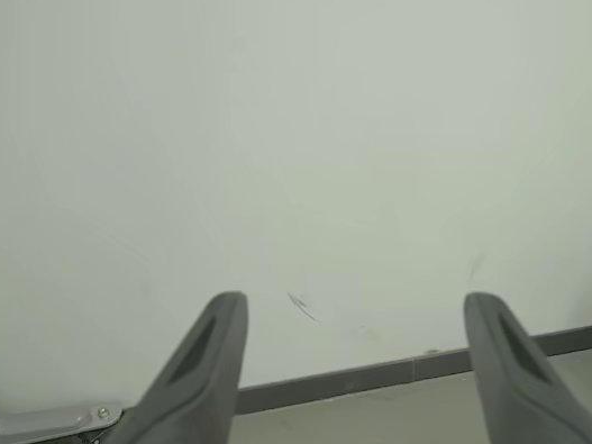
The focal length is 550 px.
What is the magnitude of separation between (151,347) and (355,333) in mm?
307

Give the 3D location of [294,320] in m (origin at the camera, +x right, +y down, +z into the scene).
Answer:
(-0.003, 0.152, 0.825)

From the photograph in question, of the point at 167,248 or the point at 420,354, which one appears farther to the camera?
the point at 420,354

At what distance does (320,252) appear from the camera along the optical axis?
30.99 inches

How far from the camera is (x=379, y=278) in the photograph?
809 millimetres

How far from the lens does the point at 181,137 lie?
71.7 cm

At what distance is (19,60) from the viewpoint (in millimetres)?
681

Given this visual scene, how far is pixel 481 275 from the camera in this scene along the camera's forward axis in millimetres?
816

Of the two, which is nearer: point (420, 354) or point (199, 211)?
point (199, 211)

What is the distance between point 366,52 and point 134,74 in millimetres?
282

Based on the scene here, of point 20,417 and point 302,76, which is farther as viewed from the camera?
point 20,417

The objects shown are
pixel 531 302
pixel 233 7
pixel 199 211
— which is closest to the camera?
pixel 233 7

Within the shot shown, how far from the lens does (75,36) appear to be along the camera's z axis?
0.674 meters

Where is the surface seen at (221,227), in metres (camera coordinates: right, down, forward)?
(-0.101, 0.010, 0.763)

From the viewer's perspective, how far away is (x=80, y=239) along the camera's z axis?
75.6 centimetres

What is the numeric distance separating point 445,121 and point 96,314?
21.85 inches

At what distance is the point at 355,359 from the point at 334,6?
1.700 ft

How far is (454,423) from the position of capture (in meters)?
0.777

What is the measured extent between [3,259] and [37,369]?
0.579 feet

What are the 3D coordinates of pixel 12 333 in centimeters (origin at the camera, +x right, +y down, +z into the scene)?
(-39.6, 15.8, 79.6)

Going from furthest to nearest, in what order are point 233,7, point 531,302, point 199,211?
point 531,302, point 199,211, point 233,7

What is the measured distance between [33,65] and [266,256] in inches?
14.31

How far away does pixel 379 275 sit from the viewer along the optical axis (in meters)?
0.807
